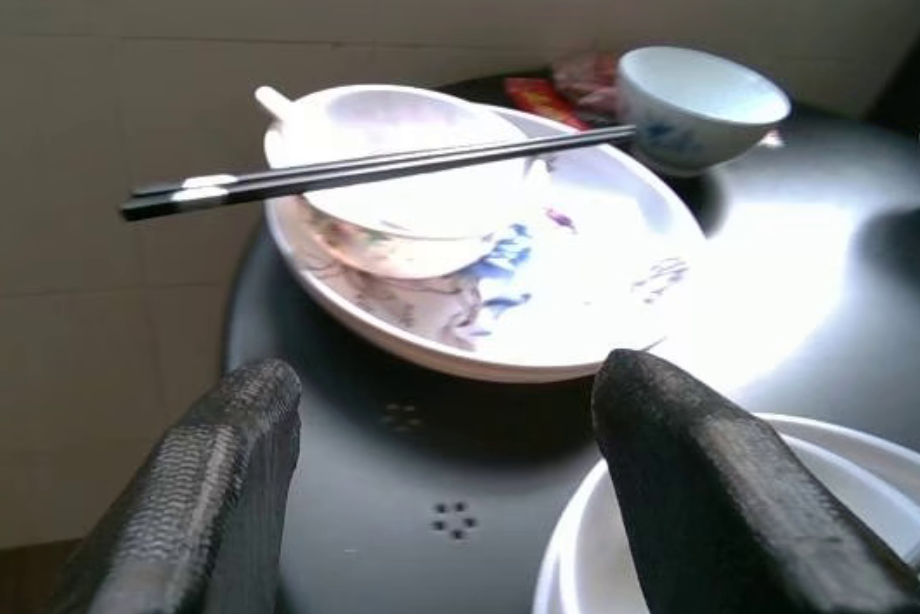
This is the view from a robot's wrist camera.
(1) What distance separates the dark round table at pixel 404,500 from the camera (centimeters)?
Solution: Somewhere near 25.8 cm.
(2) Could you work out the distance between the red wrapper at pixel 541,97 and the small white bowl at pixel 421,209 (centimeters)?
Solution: Around 22.5 cm, point to point.
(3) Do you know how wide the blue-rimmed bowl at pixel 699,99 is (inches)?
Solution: About 3.9 in, judging by the image.
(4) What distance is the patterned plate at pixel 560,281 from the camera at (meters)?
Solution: Roughly 0.349 m.
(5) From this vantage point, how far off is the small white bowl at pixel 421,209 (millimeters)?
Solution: Close to 315 mm.
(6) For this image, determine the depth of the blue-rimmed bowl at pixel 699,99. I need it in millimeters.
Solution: The depth is 433 mm.
